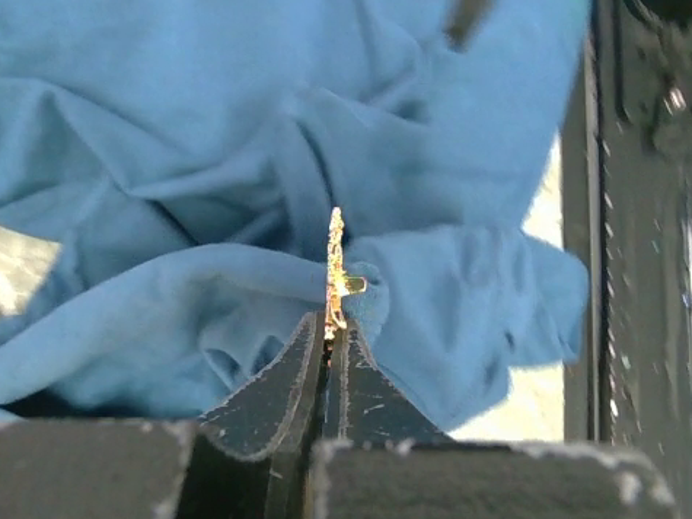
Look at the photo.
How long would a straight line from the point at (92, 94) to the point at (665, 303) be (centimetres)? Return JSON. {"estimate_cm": 40.1}
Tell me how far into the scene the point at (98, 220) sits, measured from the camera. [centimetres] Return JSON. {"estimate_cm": 33.6}
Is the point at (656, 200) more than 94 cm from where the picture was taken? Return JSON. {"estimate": false}
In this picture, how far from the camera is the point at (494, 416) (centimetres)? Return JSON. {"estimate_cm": 36.9}
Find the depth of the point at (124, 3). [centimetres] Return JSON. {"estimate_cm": 36.0}
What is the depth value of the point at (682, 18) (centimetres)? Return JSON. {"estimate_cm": 38.8}
